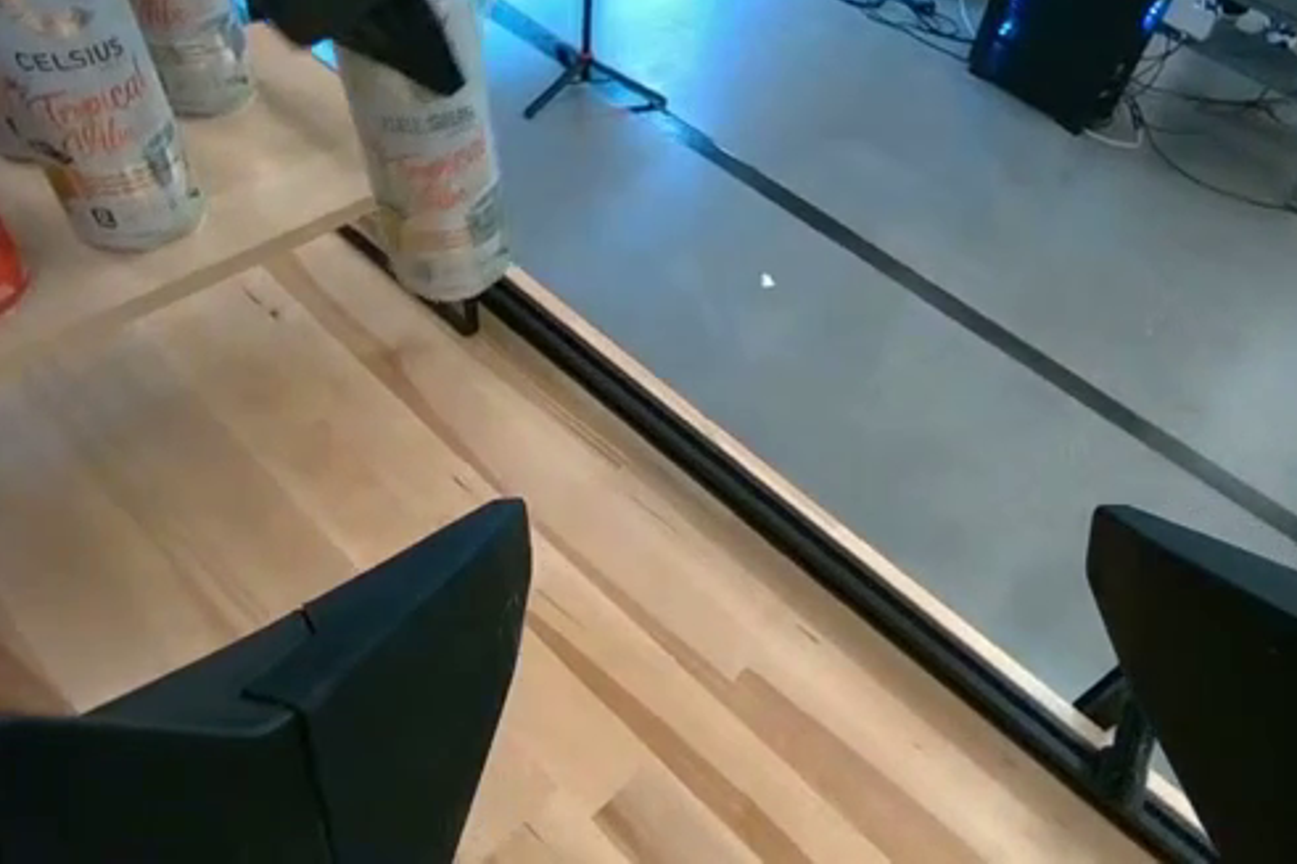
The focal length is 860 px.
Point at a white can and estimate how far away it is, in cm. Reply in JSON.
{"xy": [426, 133], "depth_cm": 35.4}
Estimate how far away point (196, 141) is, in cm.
47.0
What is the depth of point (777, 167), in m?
2.342
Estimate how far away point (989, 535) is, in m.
1.643
